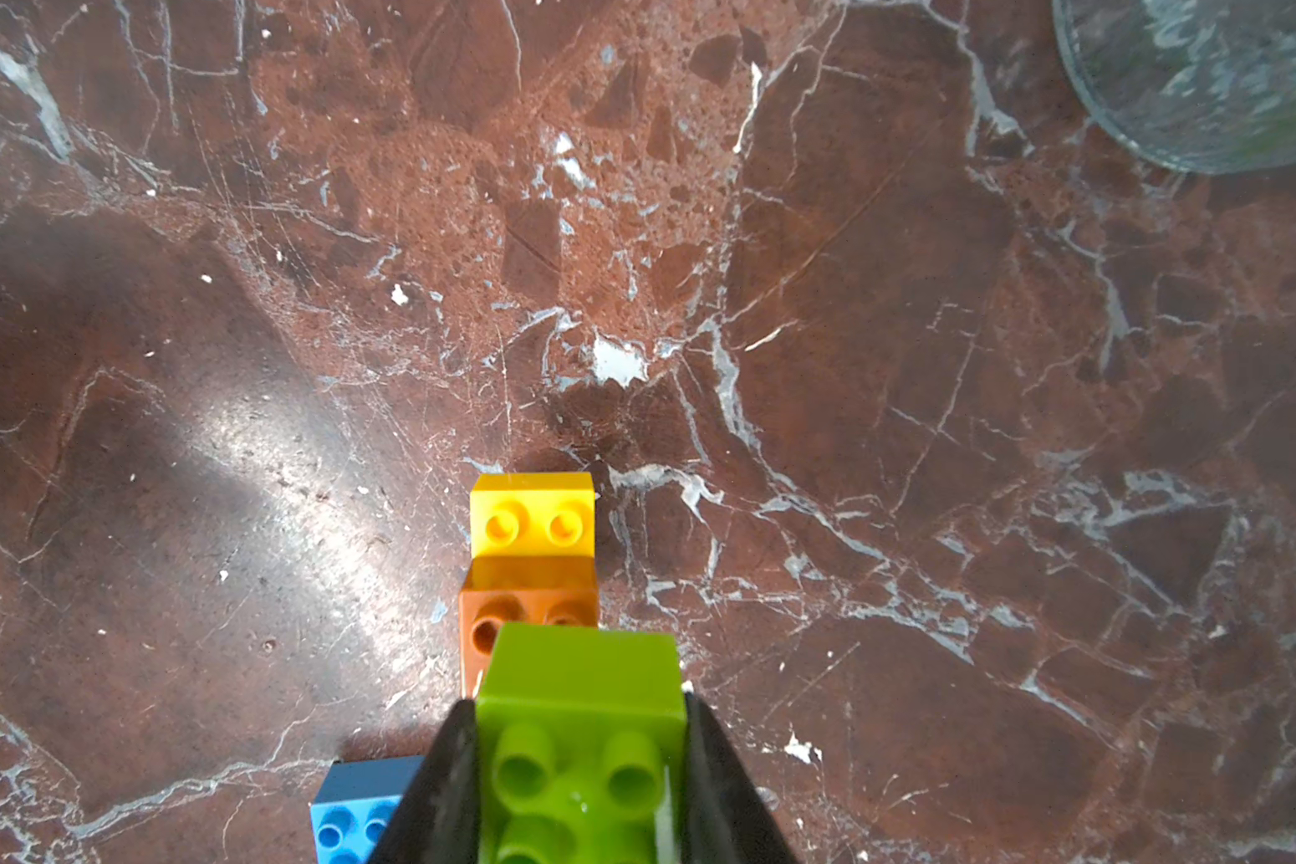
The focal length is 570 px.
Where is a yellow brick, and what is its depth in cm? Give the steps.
Pixel: (529, 510)
Endpoints: (470, 515), (593, 515)
Apparent span = 593 - 470 = 123 px
Real span ~ 3.2 cm
Distance = focal length * real span / apparent span = 570 * 3.2 / 123 = 14.8 cm
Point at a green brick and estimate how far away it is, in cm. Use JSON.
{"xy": [579, 702], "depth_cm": 8.6}
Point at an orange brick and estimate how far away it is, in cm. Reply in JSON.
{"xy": [518, 590], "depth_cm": 13.0}
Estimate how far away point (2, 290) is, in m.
0.190
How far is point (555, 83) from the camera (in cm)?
18.7
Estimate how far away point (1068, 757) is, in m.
0.222
